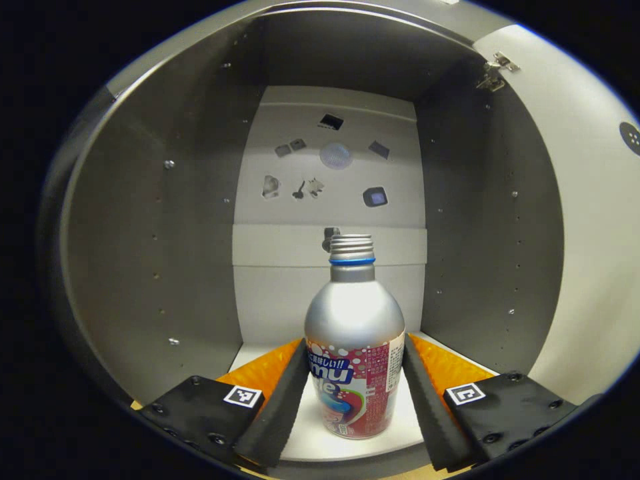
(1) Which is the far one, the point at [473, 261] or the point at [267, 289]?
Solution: the point at [267, 289]
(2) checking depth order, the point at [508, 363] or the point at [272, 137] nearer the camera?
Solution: the point at [508, 363]
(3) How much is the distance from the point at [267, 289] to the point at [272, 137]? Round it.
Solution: 32 cm
